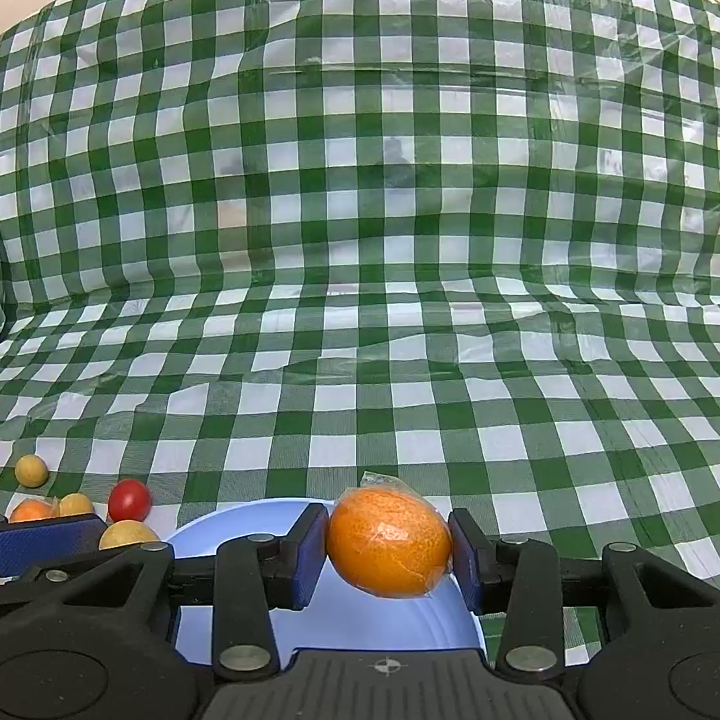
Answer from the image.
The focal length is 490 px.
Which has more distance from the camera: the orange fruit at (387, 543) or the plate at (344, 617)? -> The plate
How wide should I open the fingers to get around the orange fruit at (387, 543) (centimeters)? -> 3.4 centimeters
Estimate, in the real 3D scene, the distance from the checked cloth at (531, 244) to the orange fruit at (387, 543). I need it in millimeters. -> 493 millimeters
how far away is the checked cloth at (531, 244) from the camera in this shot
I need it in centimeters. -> 53.0 centimeters
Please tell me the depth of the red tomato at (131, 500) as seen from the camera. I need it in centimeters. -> 29.3 centimeters
